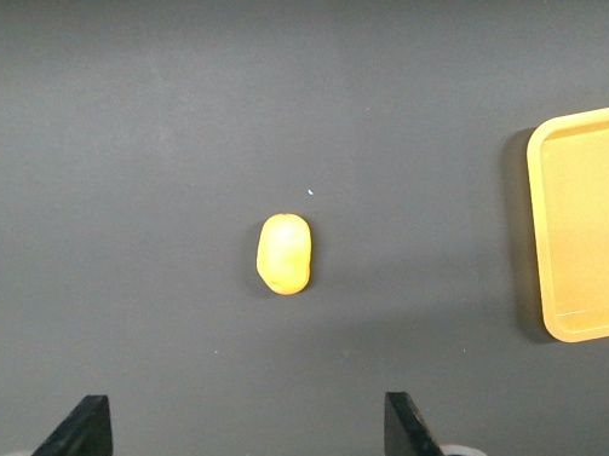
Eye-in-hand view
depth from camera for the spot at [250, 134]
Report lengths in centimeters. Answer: 54.0
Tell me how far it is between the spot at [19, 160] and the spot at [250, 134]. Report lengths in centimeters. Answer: 26.8
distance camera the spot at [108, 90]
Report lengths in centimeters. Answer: 52.4
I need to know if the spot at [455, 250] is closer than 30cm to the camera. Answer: No
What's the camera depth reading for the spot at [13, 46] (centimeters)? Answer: 51.2
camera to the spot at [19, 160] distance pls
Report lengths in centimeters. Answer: 52.6
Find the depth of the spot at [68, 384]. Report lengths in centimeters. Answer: 55.9
